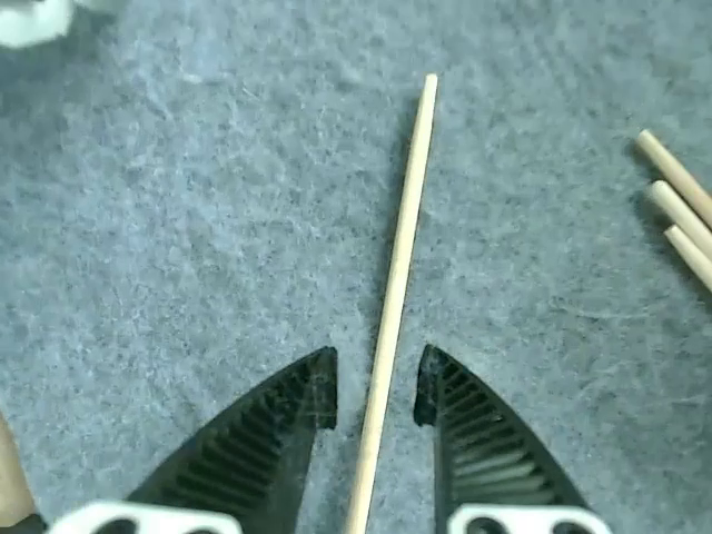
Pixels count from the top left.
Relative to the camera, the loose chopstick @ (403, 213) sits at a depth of 159 millimetres.
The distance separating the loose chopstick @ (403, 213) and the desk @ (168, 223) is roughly 75 millimetres.
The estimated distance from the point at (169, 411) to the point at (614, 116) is 171 millimetres.
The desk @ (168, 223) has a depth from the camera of 161 millimetres.
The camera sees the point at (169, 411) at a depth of 154 millimetres.
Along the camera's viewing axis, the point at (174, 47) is 164 millimetres out.
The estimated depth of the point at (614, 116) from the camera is 166 millimetres.
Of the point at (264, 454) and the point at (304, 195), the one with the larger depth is the point at (304, 195).
